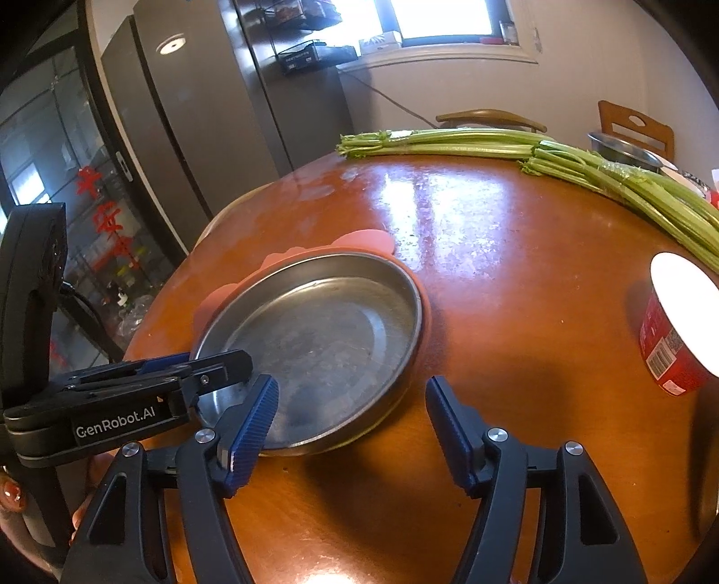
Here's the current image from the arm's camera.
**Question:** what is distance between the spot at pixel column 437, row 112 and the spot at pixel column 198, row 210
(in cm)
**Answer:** 120.2 cm

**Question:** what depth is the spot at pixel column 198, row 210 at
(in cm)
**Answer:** 109.0 cm

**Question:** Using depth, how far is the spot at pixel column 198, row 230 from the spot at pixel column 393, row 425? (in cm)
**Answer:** 141.2 cm

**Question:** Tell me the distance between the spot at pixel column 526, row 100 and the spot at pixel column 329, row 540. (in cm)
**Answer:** 144.4 cm

